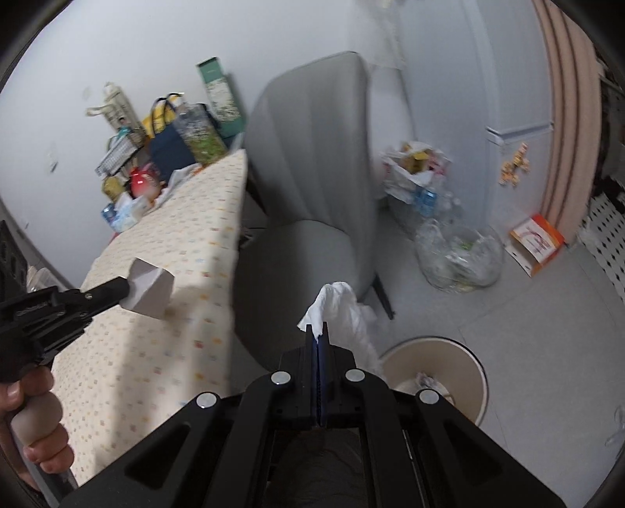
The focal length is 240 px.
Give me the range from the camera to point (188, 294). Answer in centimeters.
24.0cm
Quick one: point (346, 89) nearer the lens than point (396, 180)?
yes
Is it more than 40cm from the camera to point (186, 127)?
yes
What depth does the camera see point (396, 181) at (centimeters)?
92.5cm
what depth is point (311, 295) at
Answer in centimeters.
56.9cm
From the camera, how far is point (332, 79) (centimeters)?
37.4cm
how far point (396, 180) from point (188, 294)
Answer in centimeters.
92.8cm
